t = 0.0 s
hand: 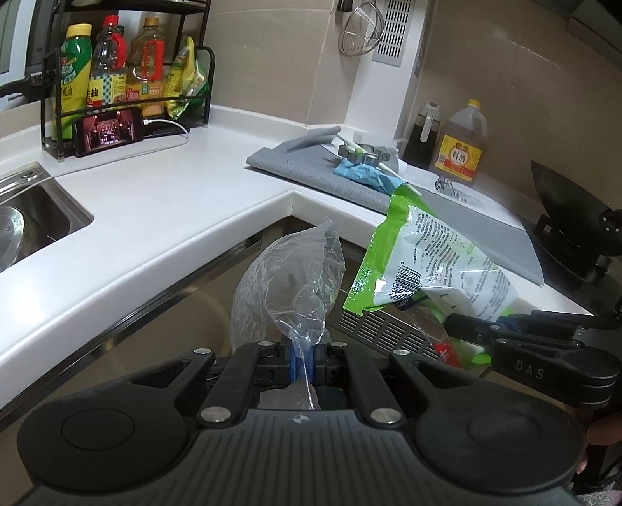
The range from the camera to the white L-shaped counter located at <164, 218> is 28.3 centimeters.
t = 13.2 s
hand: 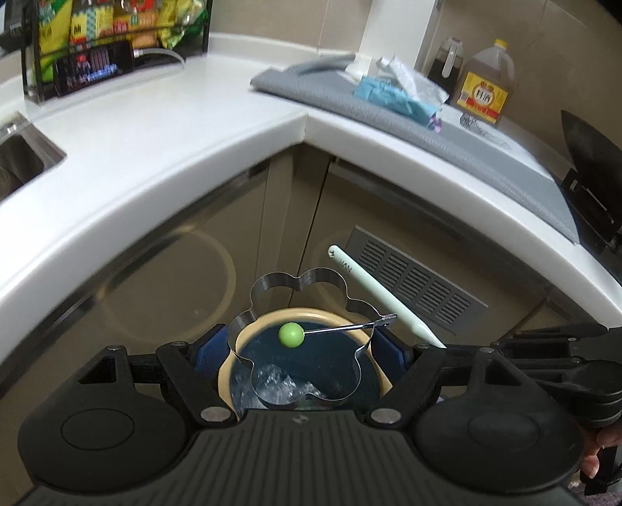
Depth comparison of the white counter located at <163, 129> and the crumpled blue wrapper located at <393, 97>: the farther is the crumpled blue wrapper.
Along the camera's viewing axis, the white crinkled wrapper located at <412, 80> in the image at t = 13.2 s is 39.1 centimeters out.
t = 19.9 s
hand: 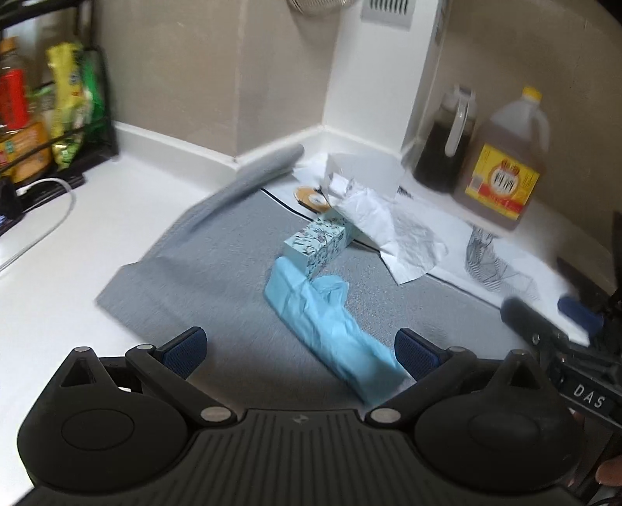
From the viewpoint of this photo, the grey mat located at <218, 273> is 23.3 centimeters away.
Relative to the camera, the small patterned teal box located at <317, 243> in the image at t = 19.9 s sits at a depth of 23.5 centimeters.
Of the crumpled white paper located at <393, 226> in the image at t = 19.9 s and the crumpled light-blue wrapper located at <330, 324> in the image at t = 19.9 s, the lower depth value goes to the crumpled light-blue wrapper.
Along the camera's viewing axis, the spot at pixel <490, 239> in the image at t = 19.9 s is 32.7 centimeters out.
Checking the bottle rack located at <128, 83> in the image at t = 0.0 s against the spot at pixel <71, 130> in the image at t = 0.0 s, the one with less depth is the spot at pixel <71, 130> in the image at t = 0.0 s.
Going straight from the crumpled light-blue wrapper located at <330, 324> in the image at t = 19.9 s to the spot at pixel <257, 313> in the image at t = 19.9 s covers 6.0 centimeters.
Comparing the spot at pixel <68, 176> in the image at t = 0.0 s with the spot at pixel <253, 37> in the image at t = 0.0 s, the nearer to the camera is the spot at pixel <68, 176> in the image at t = 0.0 s.
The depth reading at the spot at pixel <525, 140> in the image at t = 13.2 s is 55.8 centimeters.
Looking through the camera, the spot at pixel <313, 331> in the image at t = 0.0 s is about 12.4 centimeters away.
